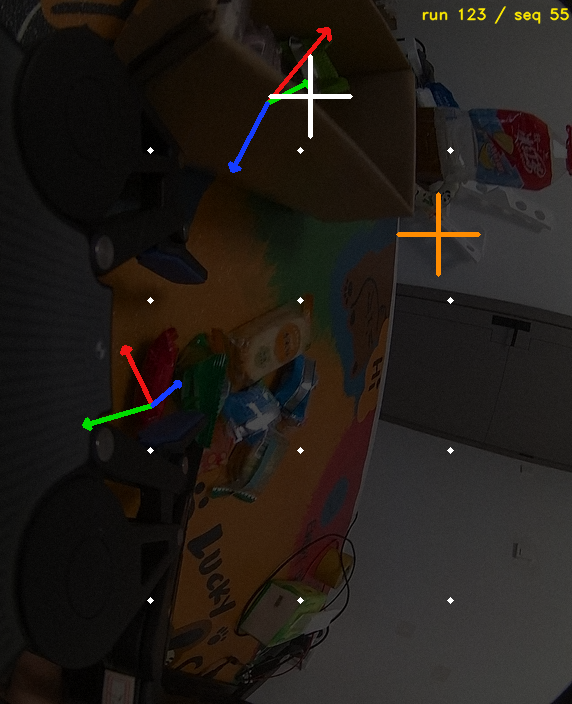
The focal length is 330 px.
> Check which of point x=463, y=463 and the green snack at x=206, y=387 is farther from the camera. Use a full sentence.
Between point x=463, y=463 and the green snack at x=206, y=387, the greater distance from the camera belongs to point x=463, y=463.
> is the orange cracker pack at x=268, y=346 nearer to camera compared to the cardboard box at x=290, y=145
No
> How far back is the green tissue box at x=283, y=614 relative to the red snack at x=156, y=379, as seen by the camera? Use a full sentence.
The distance from the camera to the green tissue box at x=283, y=614 exceeds that to the red snack at x=156, y=379 by 16.6 cm.
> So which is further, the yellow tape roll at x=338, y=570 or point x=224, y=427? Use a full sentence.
Measured from the camera, the farther of the yellow tape roll at x=338, y=570 and point x=224, y=427 is the yellow tape roll at x=338, y=570.
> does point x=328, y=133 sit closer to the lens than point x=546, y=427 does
Yes
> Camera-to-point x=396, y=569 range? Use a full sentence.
Point x=396, y=569 is at a depth of 88.1 cm.
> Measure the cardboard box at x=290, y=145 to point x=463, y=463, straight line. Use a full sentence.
From the cardboard box at x=290, y=145 to point x=463, y=463 it is 184.8 cm.
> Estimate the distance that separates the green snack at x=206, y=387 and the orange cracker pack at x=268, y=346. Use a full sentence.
From the green snack at x=206, y=387 to the orange cracker pack at x=268, y=346 it is 7.0 cm.
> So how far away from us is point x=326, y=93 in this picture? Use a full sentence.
Along the camera's viewing axis, point x=326, y=93 is 20.4 cm out.
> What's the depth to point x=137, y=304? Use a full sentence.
In this image, the depth of point x=137, y=304 is roughly 16.9 cm.
